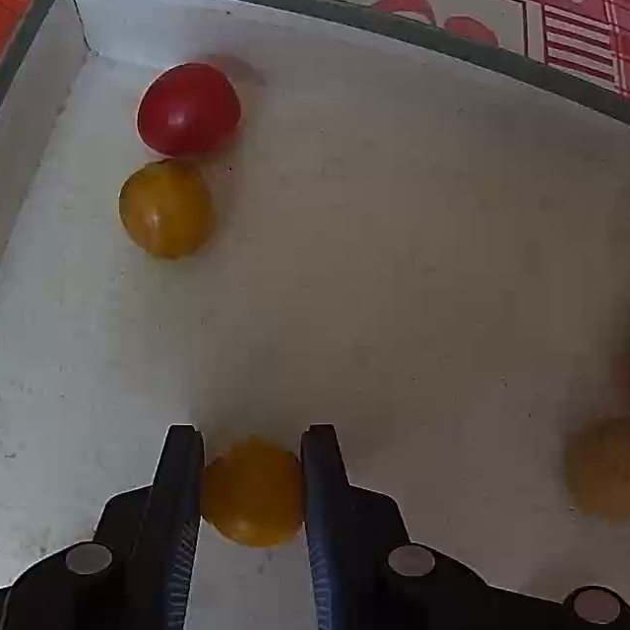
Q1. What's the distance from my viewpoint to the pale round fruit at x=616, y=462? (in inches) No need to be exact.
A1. 4 in

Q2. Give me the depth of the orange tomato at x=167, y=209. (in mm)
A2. 123 mm

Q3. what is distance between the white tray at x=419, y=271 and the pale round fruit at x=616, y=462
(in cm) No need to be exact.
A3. 6 cm

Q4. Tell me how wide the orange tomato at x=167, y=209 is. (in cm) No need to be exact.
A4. 2 cm

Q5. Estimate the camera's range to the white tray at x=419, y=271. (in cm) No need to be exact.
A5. 14 cm

